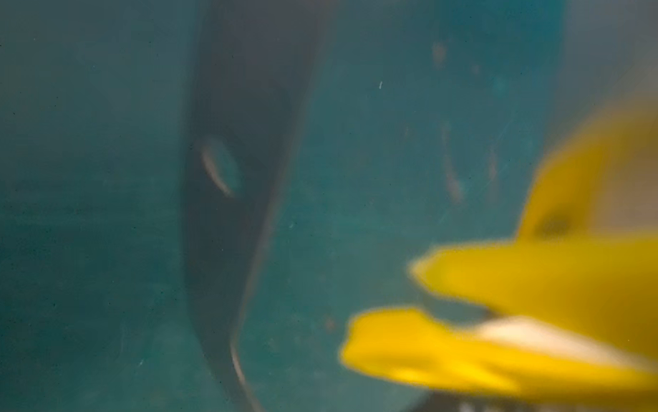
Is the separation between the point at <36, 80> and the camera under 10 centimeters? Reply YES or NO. NO.
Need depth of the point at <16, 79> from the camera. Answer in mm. ~219 millimeters.
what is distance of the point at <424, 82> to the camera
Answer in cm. ~33.2 centimeters.
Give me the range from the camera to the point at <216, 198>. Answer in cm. ~24.1 centimeters.
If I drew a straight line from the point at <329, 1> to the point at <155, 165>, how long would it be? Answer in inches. ~5.8 inches.
